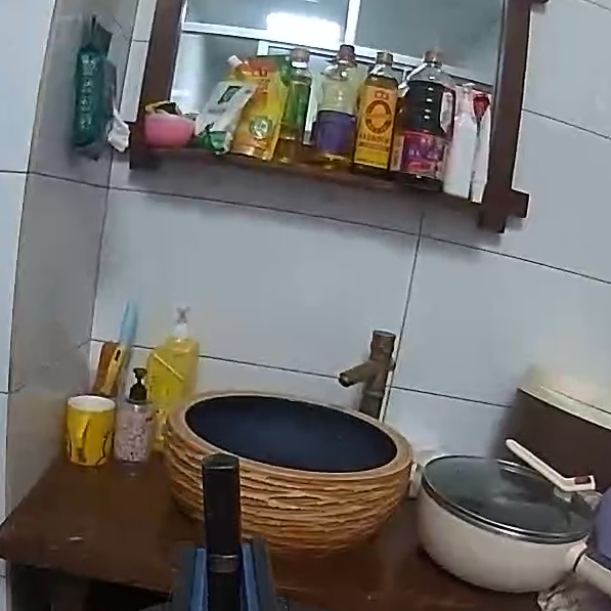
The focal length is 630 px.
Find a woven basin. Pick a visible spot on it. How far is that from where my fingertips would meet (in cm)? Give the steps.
Where the fingertips would meet: pixel (222, 562), depth ≈ 13.1 cm
Woven basin: pixel (309, 504), depth ≈ 79.7 cm
Ahead = object depth - fingertip depth = 79.7 - 13.1 = 66.6 cm
Right of the fingertips ≈ 11.1 cm
Down from the fingertips ≈ 10.0 cm
Straight-line distance = sqrt(ahead^2 + right^2 + down^2) = sqrt(66.6^2 + 11.1^2 + 10.0^2) = 68.3 cm
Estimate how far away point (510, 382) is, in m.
1.17
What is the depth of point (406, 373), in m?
1.18
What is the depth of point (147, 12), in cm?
101.1
